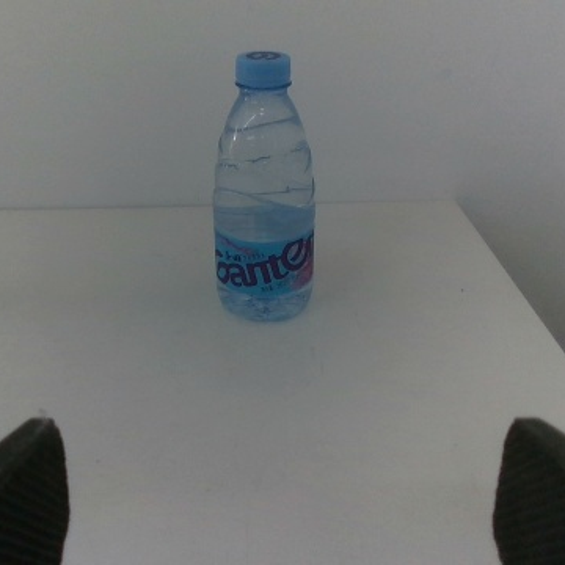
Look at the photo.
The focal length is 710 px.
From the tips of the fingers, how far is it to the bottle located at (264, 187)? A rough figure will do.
Around 31 centimeters
